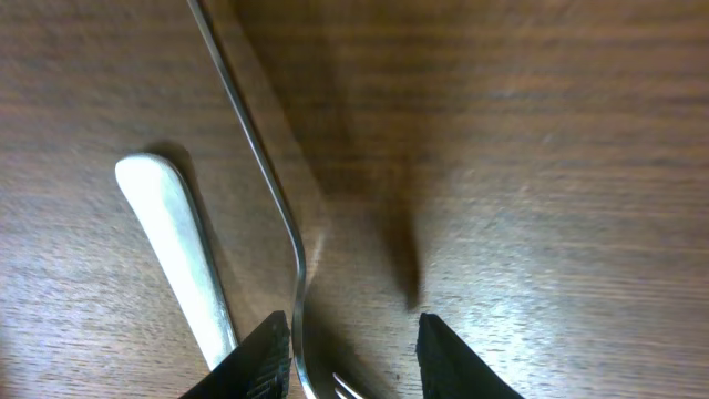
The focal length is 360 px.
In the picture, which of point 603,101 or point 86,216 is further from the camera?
point 86,216

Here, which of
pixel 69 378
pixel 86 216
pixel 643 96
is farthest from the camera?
pixel 69 378

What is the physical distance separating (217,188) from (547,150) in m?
0.085

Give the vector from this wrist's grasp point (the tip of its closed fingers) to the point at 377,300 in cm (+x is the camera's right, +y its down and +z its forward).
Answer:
(0.8, -0.5, 0.9)

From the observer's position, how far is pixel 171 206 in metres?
0.099

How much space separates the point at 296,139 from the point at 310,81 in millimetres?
15

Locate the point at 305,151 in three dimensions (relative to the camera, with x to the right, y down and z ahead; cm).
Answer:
(-1.2, -1.2, 9.2)

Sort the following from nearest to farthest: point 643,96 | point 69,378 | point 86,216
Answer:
1. point 643,96
2. point 86,216
3. point 69,378

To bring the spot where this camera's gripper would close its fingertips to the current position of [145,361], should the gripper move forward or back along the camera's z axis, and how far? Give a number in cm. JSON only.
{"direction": "forward", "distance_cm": 2.7}

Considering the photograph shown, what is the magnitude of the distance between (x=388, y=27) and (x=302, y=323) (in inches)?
3.35

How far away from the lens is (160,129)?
0.094 metres

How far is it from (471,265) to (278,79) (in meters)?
0.070

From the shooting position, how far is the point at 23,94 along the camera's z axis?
0.095 meters

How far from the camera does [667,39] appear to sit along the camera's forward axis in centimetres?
7.6

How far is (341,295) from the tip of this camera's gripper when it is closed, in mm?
12

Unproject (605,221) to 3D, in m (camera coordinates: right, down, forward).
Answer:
(0.064, 0.006, 0.090)

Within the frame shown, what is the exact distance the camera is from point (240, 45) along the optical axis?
85 mm

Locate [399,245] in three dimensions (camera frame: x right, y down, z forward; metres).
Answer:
(0.013, 0.013, 0.098)

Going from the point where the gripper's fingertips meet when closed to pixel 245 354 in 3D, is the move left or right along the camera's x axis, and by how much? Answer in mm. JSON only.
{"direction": "left", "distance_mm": 20}

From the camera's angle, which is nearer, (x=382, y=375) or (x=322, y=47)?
(x=322, y=47)

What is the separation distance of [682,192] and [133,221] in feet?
0.475

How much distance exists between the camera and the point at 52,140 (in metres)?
0.098

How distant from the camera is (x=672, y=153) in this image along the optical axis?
8.3cm

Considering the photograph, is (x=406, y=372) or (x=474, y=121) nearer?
(x=474, y=121)

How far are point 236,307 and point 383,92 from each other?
77 mm

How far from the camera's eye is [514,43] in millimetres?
79

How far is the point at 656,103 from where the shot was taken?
0.080 m
